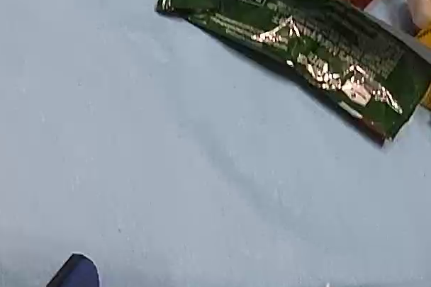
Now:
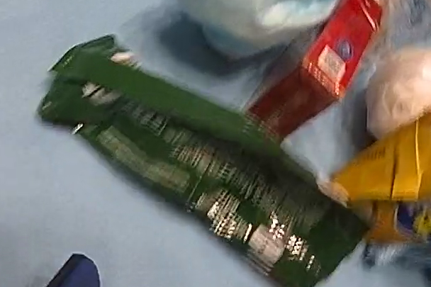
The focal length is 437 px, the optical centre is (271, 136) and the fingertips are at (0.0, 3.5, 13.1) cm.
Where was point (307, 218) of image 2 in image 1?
[384, 69]
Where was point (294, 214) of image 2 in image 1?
[373, 67]
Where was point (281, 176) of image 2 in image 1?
[359, 35]
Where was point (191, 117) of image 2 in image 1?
out of view
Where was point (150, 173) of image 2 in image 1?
[256, 42]
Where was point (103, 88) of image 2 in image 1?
out of view
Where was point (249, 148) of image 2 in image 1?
[332, 11]
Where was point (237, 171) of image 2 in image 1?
[324, 35]
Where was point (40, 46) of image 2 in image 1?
out of view
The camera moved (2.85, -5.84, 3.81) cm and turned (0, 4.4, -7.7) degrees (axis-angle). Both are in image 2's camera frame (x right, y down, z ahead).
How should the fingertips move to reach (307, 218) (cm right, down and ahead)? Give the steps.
In image 1: (384, 69)
Lens distortion: small
With the camera's turn undone = (384, 69) rotated by (0, -4.4, 7.7) degrees = (357, 83)
Parallax in y = 83 - 218 = -135 px
Pixels from centre = 83 - 136 = -53 px
Depth = (focal length * move down - pixels from centre * move ahead) / parallax = (437 * (-5.84) - (-53) * 3.81) / (-135) = (-2552.08 - (-201.93)) / (-135) = -2350.15 / (-135) = 17.4 cm
Right of the camera = (x - centre x) * depth / focal length = (307 - 271) * 17.4 / 437 = 1.4 cm
Down from the camera = (y - centre y) * depth / focal length = (218 - 136) * 17.4 / 437 = 3.3 cm
From the fingertips = (right, down, depth) - fingertips = (1.4, 3.3, 17.4) - (0.0, 3.5, 13.1) = (1.4, -0.2, 4.3) cm
Between the fingers? no
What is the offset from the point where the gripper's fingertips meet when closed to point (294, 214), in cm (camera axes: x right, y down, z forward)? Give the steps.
In image 1: (373, 67)
Lens distortion: small
With the camera's turn undone = (373, 67) rotated by (0, -4.4, 7.7) degrees = (346, 80)
Parallax in y = 80 - 214 = -134 px
Pixels from centre = 80 - 136 = -56 px
Depth = (focal length * move down - pixels from centre * move ahead) / parallax = (437 * (-5.84) - (-56) * 3.81) / (-134) = (-2552.08 - (-213.36)) / (-134) = -2338.72 / (-134) = 17.5 cm
Right of the camera = (x - centre x) * depth / focal length = (294 - 271) * 17.5 / 437 = 0.9 cm
Down from the camera = (y - centre y) * depth / focal length = (214 - 136) * 17.5 / 437 = 3.1 cm
From the fingertips = (right, down, depth) - fingertips = (0.9, 3.1, 17.5) - (0.0, 3.5, 13.1) = (0.9, -0.4, 4.4) cm
Between the fingers? no
